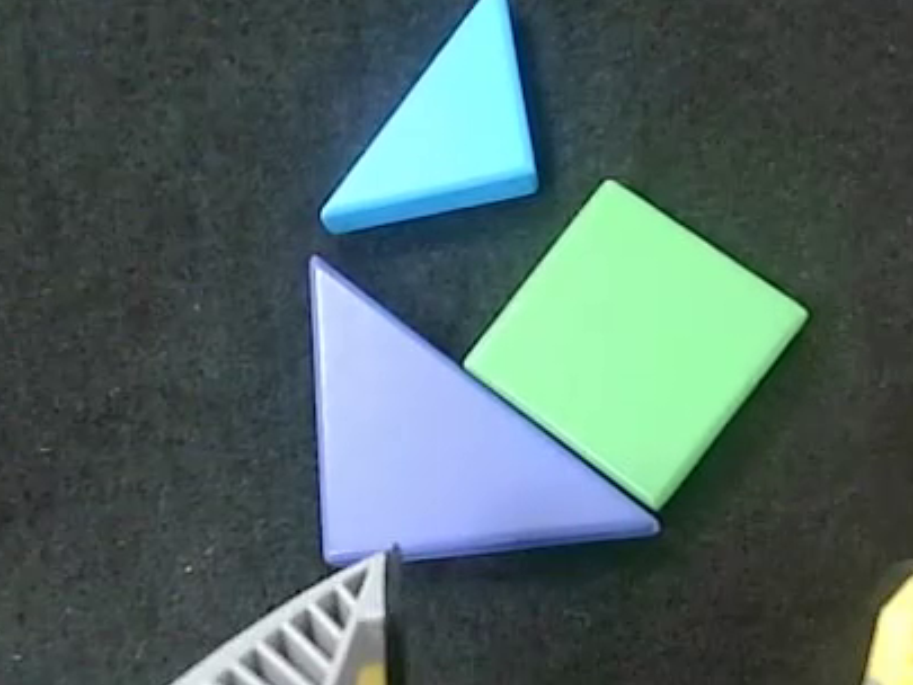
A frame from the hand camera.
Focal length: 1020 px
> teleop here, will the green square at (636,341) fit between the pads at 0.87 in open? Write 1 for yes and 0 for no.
0
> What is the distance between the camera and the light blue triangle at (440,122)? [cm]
15.5 cm
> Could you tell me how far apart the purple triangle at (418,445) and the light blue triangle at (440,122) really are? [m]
0.050 m
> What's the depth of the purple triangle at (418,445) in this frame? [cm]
14.2 cm
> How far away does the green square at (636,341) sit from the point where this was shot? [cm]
14.0 cm
